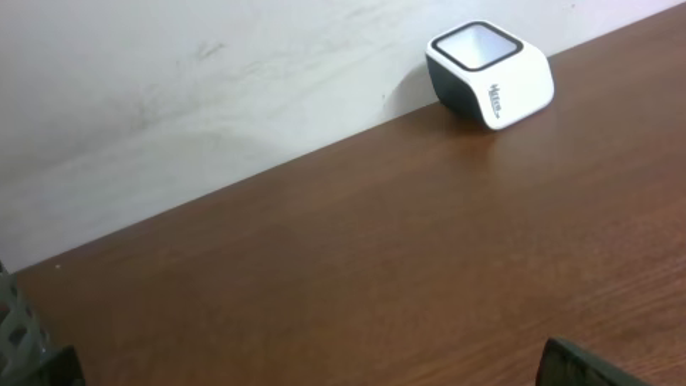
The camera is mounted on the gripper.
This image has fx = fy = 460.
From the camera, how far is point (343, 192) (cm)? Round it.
51 centimeters

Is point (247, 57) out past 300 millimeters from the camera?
yes

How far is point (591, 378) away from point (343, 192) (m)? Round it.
0.44 meters

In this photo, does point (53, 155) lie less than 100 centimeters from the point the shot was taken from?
yes

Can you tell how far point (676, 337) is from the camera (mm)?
259 millimeters

